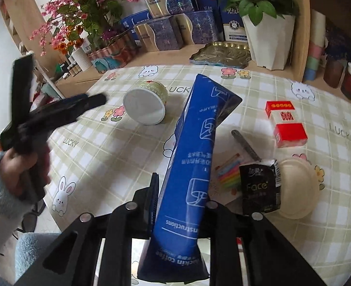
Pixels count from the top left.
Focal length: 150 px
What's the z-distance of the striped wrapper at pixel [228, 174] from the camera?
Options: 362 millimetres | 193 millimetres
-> 193 millimetres
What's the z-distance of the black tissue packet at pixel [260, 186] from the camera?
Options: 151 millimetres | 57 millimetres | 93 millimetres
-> 151 millimetres
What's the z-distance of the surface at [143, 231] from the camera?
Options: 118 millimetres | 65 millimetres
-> 65 millimetres
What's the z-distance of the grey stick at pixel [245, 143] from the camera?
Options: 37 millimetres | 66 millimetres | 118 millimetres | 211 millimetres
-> 211 millimetres
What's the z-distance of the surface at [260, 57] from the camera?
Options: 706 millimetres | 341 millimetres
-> 341 millimetres
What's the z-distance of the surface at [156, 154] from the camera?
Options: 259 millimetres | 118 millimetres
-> 259 millimetres
